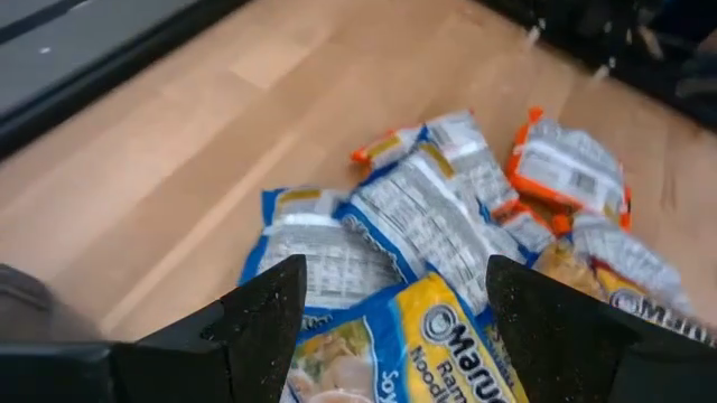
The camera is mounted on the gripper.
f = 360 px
I need to know which is nearer the camera, the blue-and-yellow packet located at (431, 343) or the spot at pixel (567, 140). Use a full sentence.
Of the blue-and-yellow packet located at (431, 343) and the spot at pixel (567, 140), the camera is closer to the blue-and-yellow packet located at (431, 343).
How far does the spot at pixel (668, 293) lie from the point of view of this shot? Use a full sentence.
Measured from the camera, the spot at pixel (668, 293) is 292 mm away.
How far does the spot at pixel (171, 74) lie from the point of view of this shot? Use a full sentence.
The estimated depth of the spot at pixel (171, 74) from the camera is 345 mm.
Please tell me whether the spot at pixel (183, 176) or the spot at pixel (621, 190) is farther from the camera. Use a full sentence.
As for the spot at pixel (183, 176) and the spot at pixel (621, 190), the farther away is the spot at pixel (621, 190).
What's the distance to the spot at pixel (401, 139) from the camera position? Use a full sentence.
The depth of the spot at pixel (401, 139) is 316 mm.
